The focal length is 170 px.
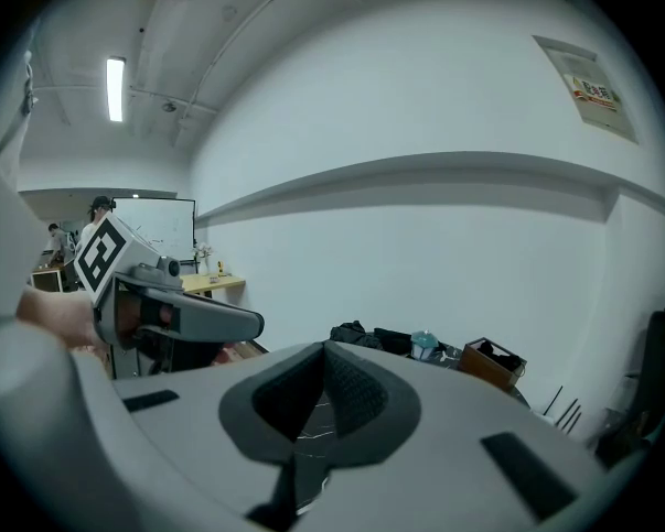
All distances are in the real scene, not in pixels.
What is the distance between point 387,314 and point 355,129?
2.923ft

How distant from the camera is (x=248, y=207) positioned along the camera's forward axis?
1.40m

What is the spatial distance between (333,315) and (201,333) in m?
0.92

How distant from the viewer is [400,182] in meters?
0.70

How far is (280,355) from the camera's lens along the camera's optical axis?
0.09 m

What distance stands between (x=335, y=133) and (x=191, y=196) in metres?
3.00

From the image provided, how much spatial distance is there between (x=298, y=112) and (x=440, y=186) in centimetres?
92.0

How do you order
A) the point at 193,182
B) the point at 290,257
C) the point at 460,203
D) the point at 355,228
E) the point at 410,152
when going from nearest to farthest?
the point at 410,152, the point at 460,203, the point at 355,228, the point at 290,257, the point at 193,182

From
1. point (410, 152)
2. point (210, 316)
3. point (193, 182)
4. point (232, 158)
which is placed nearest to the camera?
point (210, 316)

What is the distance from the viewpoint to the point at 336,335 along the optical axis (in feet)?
1.98

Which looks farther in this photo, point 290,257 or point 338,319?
point 290,257

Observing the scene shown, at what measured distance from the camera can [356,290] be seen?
0.88 m

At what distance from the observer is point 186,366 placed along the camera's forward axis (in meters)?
0.11

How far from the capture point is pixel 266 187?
3.239ft

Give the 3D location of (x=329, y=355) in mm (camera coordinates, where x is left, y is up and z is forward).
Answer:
(2, -56, 97)

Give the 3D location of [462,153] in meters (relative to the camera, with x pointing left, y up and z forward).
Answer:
(-0.466, 0.393, 0.435)

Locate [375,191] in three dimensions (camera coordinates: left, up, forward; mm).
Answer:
(-215, 370, 768)

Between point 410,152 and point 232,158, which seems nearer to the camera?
point 410,152

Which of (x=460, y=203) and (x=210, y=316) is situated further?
(x=460, y=203)

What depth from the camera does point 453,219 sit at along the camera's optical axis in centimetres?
59.8

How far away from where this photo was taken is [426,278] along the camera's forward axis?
2.246 ft

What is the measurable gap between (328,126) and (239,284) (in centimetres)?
160.6

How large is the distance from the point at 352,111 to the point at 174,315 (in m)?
0.95
